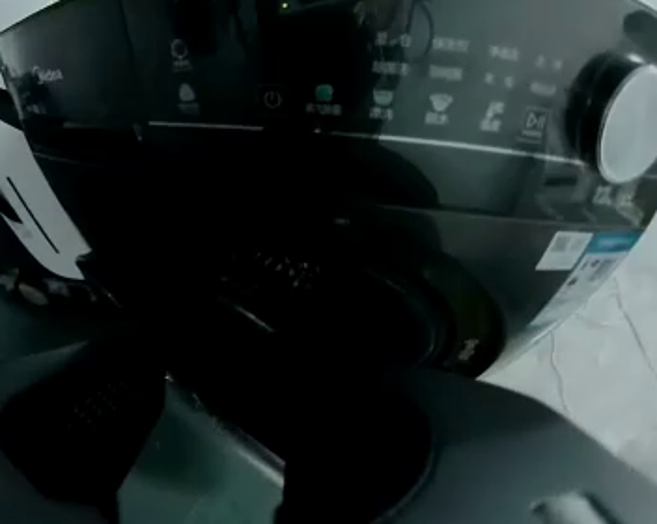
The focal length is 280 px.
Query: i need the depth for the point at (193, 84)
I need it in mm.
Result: Somewhere near 120 millimetres.
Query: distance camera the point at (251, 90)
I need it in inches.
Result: 4.8 inches or so.
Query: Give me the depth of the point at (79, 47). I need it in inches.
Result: 3.8 inches from the camera.
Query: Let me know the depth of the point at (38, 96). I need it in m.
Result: I'd estimate 0.122 metres.
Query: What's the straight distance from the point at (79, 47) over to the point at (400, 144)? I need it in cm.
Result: About 20.9 centimetres, straight-line.
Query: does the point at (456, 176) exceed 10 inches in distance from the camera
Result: no
